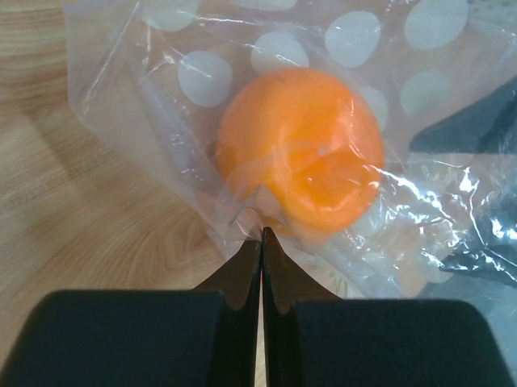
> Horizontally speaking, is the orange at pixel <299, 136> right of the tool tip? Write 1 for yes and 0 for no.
1
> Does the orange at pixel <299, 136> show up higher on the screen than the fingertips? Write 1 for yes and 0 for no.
1
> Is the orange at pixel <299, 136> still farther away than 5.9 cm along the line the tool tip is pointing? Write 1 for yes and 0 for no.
0
